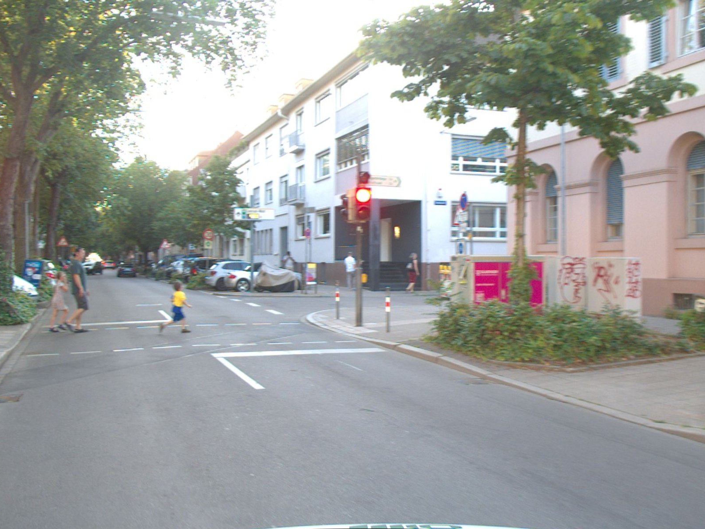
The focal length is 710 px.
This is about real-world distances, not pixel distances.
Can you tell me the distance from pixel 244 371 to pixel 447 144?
25111 millimetres

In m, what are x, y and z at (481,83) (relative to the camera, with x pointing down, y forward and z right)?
(-2.48, 10.16, 1.85)

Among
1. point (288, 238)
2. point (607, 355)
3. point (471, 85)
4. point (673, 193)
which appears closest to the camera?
point (471, 85)

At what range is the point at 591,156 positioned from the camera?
1846 centimetres

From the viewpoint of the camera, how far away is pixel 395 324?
1697cm

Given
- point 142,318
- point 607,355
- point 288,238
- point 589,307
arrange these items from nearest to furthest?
point 607,355
point 589,307
point 142,318
point 288,238

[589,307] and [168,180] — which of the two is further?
[168,180]

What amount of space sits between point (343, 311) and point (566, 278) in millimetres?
7725

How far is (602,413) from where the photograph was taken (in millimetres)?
7674

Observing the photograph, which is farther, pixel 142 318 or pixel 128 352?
pixel 142 318

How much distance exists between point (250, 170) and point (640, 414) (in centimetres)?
5195

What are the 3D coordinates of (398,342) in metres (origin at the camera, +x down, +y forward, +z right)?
(1.41, 13.50, 0.87)

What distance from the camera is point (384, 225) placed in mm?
37997

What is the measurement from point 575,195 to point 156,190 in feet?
193

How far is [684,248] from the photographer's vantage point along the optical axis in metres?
15.9

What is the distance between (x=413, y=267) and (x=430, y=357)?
19.8 m

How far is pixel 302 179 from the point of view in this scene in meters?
44.5

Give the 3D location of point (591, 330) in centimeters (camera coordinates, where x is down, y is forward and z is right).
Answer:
(98, 1100, 372)

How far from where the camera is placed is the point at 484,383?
31.7 ft

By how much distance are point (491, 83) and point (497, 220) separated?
25327mm

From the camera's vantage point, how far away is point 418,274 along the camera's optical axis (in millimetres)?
31566

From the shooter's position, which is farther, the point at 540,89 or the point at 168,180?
the point at 168,180

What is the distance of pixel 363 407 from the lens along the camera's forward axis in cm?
787
